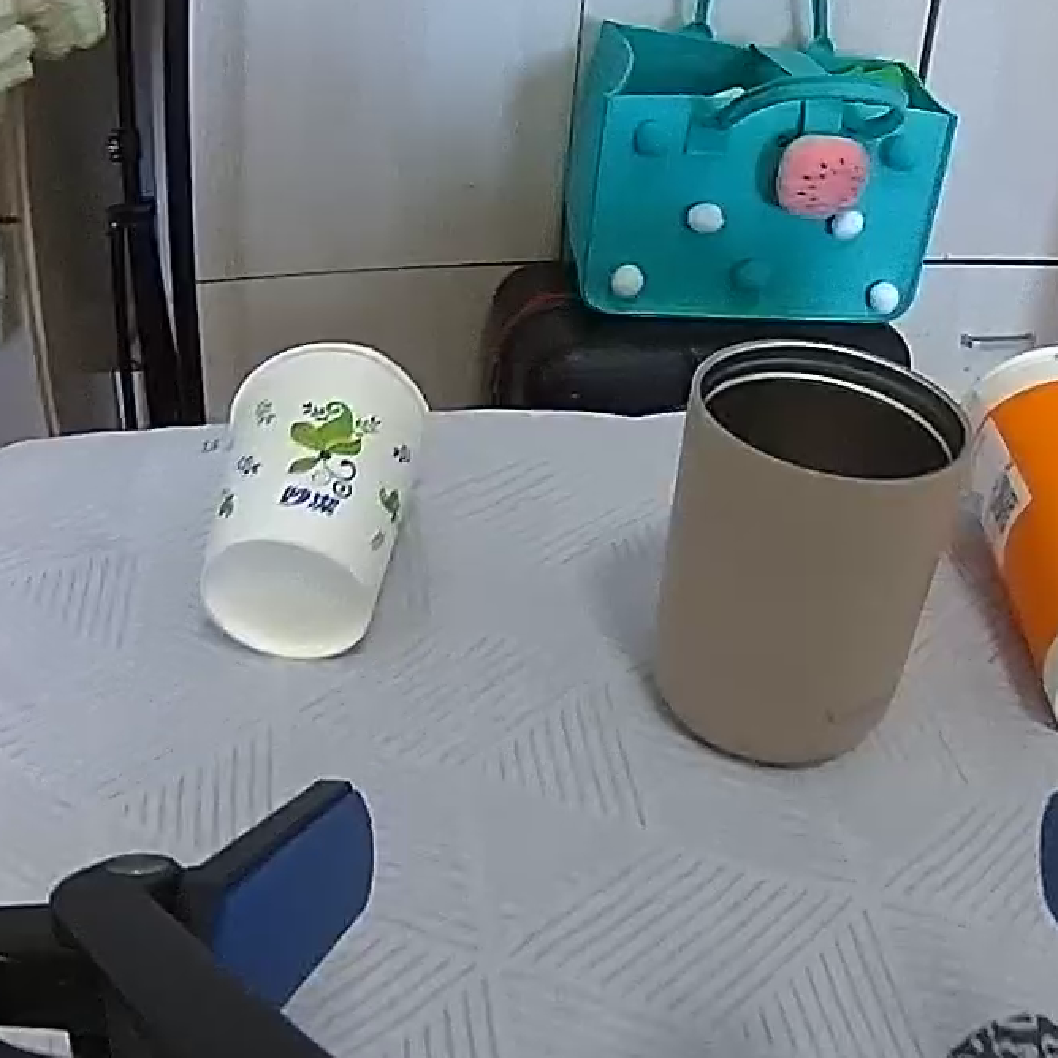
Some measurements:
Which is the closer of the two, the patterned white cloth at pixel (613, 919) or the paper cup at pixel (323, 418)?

patterned white cloth

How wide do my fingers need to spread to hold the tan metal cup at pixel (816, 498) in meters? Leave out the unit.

0.071

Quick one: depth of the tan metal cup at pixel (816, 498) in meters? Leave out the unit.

0.283

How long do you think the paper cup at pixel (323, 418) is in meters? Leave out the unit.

0.100

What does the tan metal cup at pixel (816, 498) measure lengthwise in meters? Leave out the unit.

0.121

